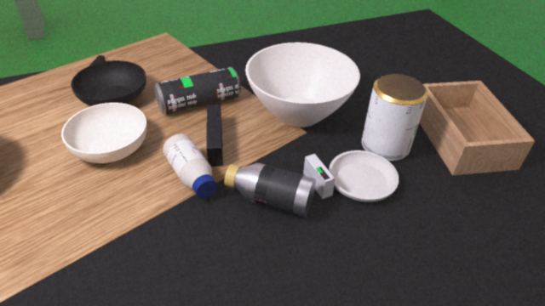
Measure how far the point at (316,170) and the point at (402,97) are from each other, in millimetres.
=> about 151 mm
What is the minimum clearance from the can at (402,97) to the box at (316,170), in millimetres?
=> about 93 mm
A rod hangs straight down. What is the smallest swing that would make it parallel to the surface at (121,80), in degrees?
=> about 55°
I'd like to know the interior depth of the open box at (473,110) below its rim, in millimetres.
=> about 48 mm
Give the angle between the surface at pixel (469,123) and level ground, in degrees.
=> about 0°
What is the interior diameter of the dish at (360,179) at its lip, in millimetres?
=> about 89 mm
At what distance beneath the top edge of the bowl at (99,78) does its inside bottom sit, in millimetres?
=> about 35 mm
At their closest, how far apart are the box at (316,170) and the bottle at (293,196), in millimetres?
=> about 9 mm
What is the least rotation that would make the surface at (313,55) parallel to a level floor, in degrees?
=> about 67°
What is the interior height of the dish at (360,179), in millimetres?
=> about 13 mm
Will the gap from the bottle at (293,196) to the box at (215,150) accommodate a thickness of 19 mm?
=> yep
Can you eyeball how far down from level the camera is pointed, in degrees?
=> about 42°
